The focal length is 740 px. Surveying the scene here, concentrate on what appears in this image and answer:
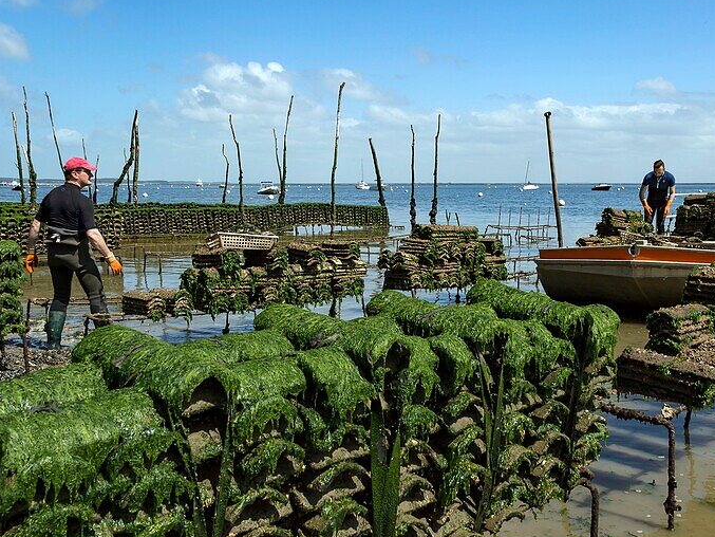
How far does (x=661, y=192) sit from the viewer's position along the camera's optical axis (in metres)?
21.9

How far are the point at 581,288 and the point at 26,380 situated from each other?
59.3 ft

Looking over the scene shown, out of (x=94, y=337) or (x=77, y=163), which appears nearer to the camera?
(x=94, y=337)

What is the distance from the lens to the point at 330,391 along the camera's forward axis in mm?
4873

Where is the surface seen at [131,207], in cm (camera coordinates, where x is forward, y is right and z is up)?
(4624, -1354, 363)

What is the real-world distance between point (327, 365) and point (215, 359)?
0.72 m

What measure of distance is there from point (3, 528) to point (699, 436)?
386 inches

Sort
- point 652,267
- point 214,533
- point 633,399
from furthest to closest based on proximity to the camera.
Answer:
point 652,267 → point 633,399 → point 214,533

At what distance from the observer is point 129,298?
53.2 ft

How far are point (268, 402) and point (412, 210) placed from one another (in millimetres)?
43348

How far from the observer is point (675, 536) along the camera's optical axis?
24.5 feet

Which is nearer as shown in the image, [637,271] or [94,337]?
[94,337]

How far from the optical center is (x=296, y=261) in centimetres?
1938

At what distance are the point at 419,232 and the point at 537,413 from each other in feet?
56.4

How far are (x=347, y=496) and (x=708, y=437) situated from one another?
24.9ft

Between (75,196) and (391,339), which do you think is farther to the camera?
(75,196)

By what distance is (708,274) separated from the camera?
10.1m

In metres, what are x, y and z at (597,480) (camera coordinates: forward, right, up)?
(9.09, 3.06, -2.71)

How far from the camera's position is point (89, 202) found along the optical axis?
37.4 feet

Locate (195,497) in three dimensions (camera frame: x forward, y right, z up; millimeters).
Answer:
(4246, -908, -1298)

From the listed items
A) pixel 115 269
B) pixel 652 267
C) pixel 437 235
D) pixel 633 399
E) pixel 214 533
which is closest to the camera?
pixel 214 533

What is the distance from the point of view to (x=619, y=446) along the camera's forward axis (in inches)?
403

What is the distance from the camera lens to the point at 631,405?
39.1 feet
